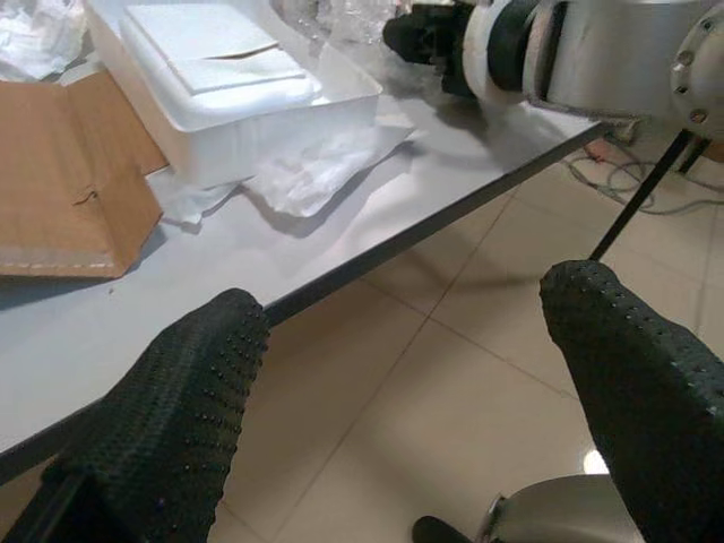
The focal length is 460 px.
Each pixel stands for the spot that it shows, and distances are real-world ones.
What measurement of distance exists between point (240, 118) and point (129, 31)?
3.24 inches

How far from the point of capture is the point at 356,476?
774 mm

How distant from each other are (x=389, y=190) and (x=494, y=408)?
724 mm

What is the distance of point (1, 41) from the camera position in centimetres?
23.5

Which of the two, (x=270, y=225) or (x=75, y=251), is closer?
(x=75, y=251)

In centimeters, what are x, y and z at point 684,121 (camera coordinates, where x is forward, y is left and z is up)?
(18.4, -12.8, 6.0)

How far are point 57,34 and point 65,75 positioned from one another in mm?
21

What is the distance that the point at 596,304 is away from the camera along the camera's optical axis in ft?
0.27

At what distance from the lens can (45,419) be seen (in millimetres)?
138

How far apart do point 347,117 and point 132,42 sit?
10.2 cm

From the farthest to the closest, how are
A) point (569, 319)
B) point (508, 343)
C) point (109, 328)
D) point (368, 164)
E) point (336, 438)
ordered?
point (508, 343) → point (336, 438) → point (368, 164) → point (109, 328) → point (569, 319)

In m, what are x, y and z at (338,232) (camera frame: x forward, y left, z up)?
(0.205, 0.012, 0.017)

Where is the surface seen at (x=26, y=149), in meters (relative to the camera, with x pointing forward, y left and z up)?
(0.199, 0.148, 0.053)

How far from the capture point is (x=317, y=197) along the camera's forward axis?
0.19 metres

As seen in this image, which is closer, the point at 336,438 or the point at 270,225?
the point at 270,225

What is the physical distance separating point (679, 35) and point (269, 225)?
176 mm

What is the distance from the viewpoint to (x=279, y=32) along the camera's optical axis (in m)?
0.25

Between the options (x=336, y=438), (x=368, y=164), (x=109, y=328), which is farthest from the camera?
(x=336, y=438)

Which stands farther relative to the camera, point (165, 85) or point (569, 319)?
point (165, 85)

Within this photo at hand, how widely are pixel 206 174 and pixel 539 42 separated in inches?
6.31

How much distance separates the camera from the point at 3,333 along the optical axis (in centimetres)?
15.4

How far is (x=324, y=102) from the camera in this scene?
0.21 meters

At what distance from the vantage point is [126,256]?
174 mm
